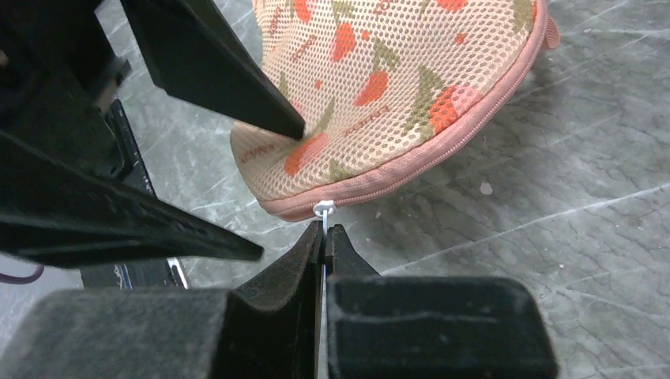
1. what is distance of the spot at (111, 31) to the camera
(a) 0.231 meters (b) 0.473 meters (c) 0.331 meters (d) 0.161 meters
b
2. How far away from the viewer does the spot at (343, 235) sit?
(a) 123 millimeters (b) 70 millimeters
a
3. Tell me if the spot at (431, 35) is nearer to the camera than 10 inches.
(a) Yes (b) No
a
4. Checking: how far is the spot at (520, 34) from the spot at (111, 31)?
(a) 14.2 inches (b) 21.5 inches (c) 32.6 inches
b
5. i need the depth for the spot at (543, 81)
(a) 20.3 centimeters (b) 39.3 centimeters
a
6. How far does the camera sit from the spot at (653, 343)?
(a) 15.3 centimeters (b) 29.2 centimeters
a
